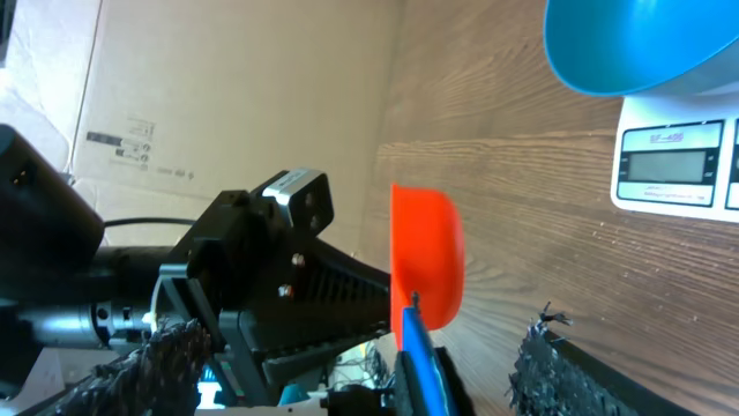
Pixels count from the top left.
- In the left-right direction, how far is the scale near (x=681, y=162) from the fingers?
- Right by 215 millimeters
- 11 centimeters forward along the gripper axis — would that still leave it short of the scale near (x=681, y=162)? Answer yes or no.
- Yes
